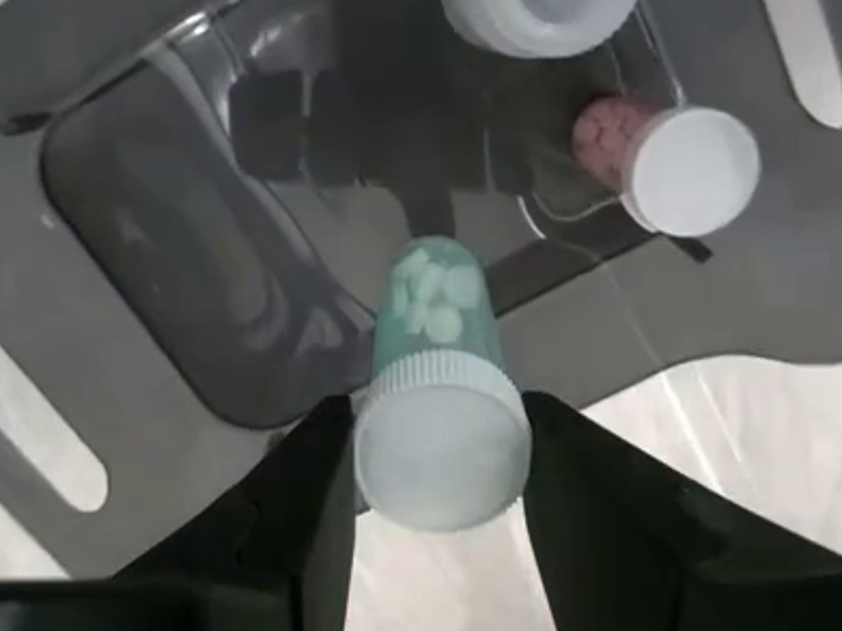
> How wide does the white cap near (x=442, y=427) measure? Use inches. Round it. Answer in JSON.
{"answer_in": 1}
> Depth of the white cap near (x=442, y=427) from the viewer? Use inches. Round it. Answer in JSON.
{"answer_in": 4}
